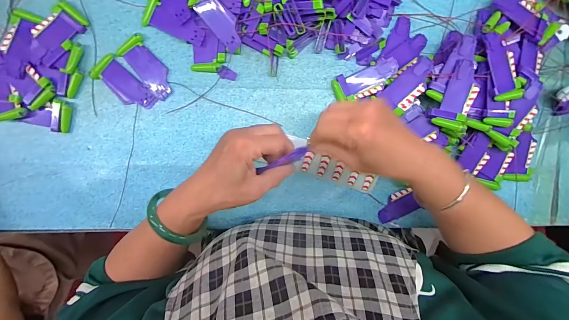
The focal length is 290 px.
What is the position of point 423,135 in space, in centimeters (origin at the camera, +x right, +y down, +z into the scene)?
(19.7, -3.5, 40.8)

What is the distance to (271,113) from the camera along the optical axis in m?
0.427

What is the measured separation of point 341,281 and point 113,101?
1.265 ft

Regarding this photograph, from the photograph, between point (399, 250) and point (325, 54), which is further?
point (325, 54)

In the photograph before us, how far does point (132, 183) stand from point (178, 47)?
210 mm

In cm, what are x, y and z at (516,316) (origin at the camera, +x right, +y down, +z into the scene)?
(21.9, 14.7, 27.1)

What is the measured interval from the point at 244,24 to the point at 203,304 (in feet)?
1.130

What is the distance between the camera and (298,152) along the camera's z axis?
302 millimetres

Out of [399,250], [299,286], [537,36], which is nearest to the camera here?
[299,286]

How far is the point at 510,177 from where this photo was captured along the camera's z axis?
1.426 feet

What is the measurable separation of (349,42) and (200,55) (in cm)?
21.4

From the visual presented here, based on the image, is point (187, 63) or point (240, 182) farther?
point (187, 63)

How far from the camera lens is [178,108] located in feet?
1.380

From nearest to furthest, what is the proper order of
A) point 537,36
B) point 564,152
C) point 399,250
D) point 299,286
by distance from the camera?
point 299,286 < point 399,250 < point 537,36 < point 564,152

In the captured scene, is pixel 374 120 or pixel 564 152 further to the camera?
pixel 564 152

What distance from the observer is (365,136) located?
0.890 ft

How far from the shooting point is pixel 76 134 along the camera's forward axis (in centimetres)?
41.9

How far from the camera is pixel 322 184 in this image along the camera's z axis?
0.438m

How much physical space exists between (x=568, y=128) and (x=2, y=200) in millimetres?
861

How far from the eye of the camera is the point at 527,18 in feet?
1.304

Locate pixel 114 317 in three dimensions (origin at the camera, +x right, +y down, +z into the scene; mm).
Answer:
(-168, 156, 285)

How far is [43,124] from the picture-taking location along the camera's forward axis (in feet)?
1.341
